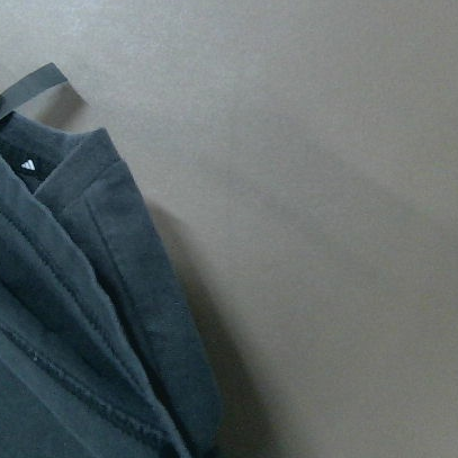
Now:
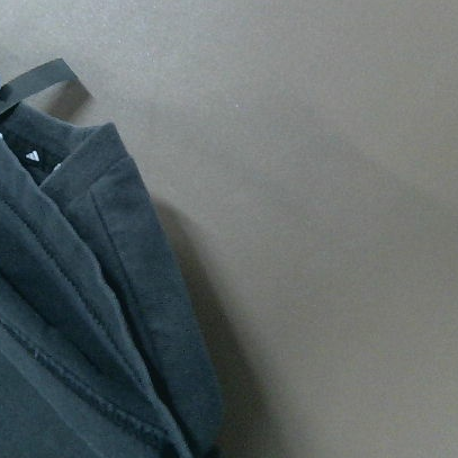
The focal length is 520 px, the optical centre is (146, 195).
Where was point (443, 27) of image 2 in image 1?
out of view
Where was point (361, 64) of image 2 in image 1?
out of view
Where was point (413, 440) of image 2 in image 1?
out of view
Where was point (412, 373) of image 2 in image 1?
out of view
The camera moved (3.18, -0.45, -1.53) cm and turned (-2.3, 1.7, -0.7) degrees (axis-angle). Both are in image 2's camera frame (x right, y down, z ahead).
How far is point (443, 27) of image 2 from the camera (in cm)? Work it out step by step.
In image 1: out of view, so can't triangulate
Depth by eye ~ 21.5 cm
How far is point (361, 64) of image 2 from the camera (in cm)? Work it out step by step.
In image 1: out of view, so can't triangulate
Depth by eye ~ 22.1 cm
